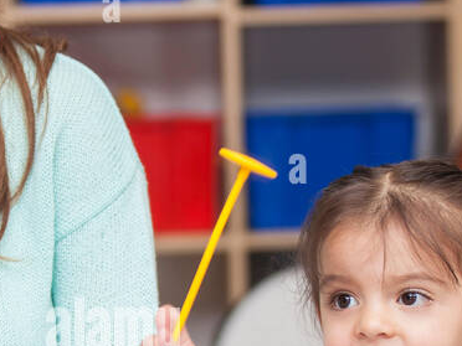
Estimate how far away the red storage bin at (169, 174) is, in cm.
367.2
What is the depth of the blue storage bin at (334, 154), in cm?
365.2
